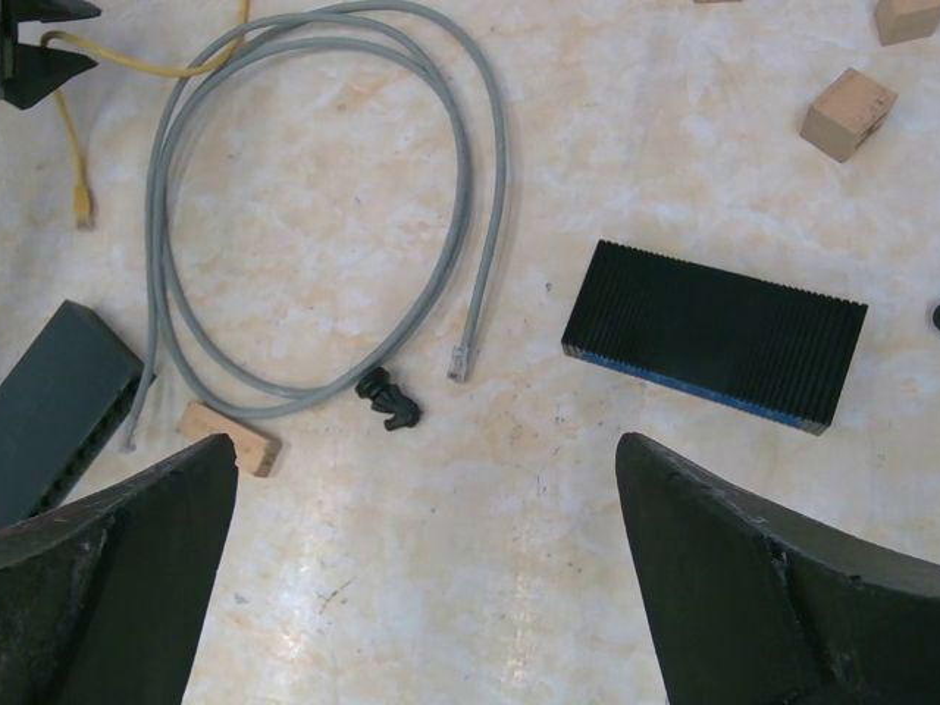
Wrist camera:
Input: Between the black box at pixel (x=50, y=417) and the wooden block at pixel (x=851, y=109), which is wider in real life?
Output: black box
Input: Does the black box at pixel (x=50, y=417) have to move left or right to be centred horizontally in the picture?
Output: right
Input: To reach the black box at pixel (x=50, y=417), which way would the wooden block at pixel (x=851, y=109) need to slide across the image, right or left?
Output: left
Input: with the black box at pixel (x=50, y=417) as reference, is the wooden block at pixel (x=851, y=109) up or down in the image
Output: up
